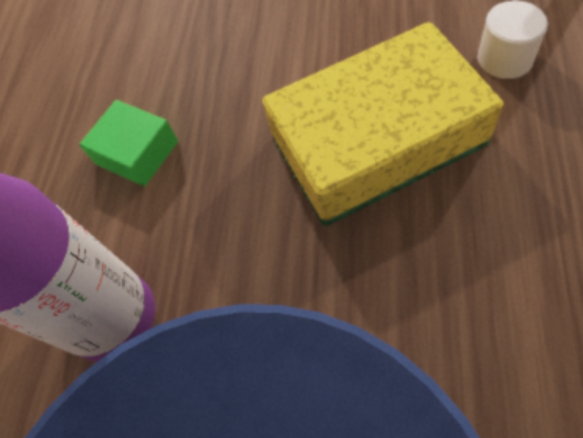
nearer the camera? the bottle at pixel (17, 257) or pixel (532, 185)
The bottle at pixel (17, 257) is in front.
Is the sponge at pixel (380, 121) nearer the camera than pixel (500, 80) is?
Yes
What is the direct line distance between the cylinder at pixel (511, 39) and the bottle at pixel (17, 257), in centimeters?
That's roughly 25.3 cm.
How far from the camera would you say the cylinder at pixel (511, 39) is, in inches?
Close to 10.7 in.
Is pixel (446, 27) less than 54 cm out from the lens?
Yes
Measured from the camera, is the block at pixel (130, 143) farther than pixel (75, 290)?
Yes
